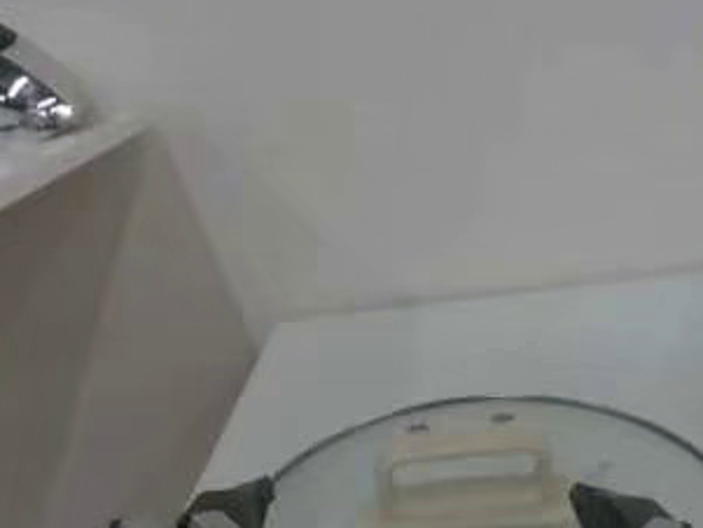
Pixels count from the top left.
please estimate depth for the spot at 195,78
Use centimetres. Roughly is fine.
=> roughly 66 cm
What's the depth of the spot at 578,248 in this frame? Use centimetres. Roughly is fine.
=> roughly 66 cm
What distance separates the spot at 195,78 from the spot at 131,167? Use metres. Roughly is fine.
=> roughly 0.10 m
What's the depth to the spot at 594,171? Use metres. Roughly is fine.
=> roughly 0.64 m
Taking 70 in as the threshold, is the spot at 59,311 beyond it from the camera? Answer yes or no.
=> no
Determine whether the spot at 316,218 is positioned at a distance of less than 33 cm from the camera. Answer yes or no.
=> no
